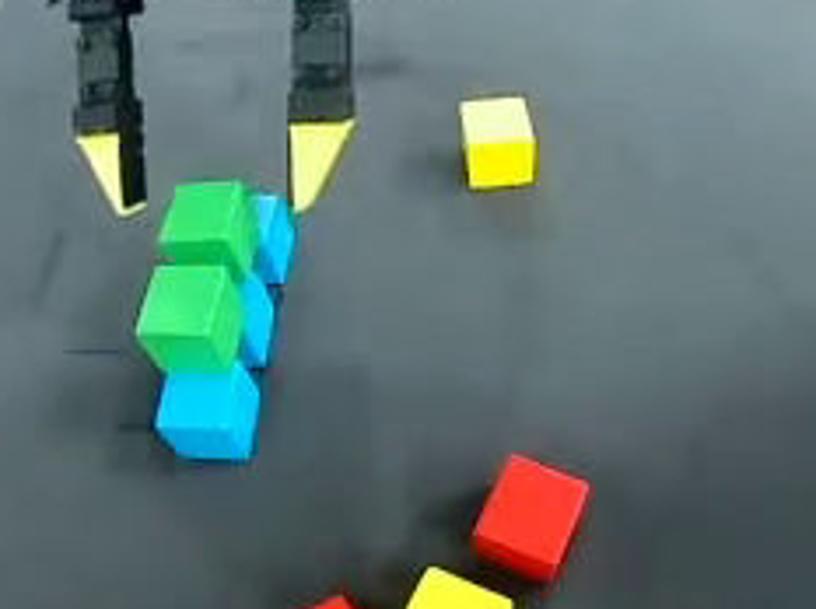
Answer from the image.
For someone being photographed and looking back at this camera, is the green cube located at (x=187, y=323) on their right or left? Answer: right
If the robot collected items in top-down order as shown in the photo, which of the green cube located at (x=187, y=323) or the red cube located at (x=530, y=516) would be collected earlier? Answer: the green cube
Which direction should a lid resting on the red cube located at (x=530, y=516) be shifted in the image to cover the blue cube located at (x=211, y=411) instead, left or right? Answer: left
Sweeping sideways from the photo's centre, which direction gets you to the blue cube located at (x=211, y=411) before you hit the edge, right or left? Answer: left
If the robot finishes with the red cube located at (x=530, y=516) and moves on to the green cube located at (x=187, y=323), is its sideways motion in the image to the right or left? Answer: left
